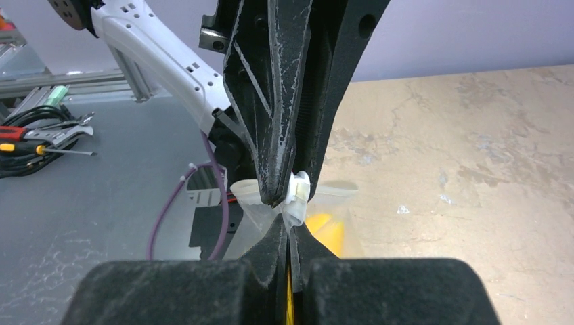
From the camera's viewpoint, the farther of the point at x=267, y=200 and the point at x=287, y=253 is the point at x=267, y=200.
Depth comparison of the point at x=32, y=223 and the point at x=36, y=118: the farther is the point at x=36, y=118.
As far as I can tell, the point at x=82, y=80 is 29 inches from the camera.
